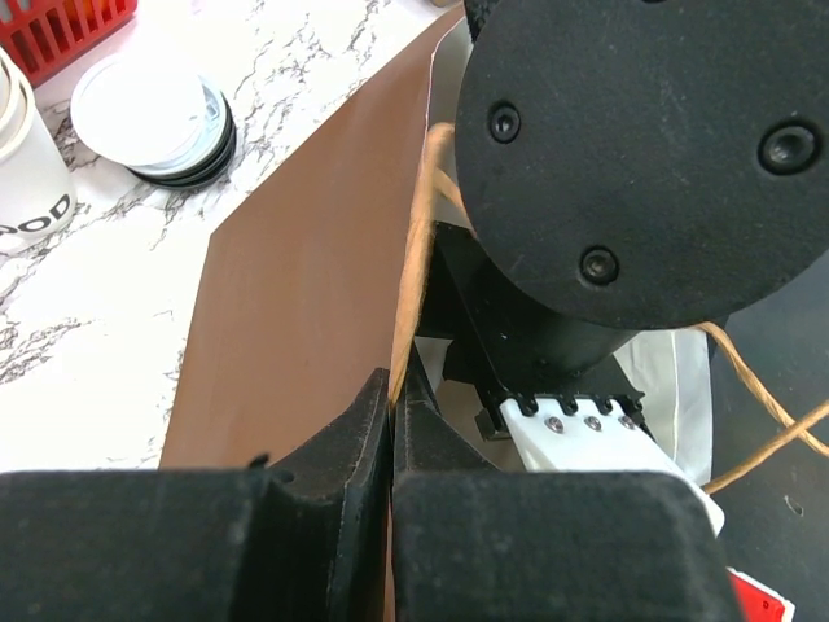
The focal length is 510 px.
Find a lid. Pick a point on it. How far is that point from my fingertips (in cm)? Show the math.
Where the fingertips would meet: pixel (396, 381), depth: about 14.9 cm
Lid: pixel (136, 109), depth: about 37.2 cm
Forward = object depth - fingertip depth = 37.2 - 14.9 = 22.3 cm
Right of the fingertips: about -20.2 cm
Down from the fingertips: about -17.3 cm
Total distance = sqrt(forward^2 + right^2 + down^2) = sqrt(22.3^2 + (-20.2)^2 + (-17.3)^2) = 34.7 cm
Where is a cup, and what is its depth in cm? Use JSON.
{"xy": [39, 200], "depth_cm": 33.1}
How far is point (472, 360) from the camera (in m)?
0.166
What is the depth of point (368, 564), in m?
0.070
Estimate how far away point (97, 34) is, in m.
0.405
